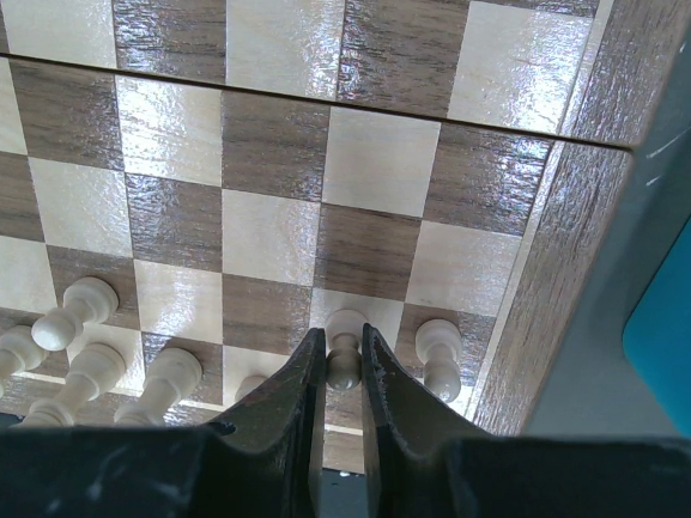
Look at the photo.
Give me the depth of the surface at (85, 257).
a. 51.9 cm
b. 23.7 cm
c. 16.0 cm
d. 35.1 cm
c. 16.0 cm

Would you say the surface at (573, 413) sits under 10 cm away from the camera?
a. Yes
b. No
b. No

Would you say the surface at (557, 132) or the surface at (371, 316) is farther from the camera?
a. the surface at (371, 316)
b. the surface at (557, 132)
a. the surface at (371, 316)

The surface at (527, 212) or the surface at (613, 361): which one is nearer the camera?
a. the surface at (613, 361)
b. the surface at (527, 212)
b. the surface at (527, 212)

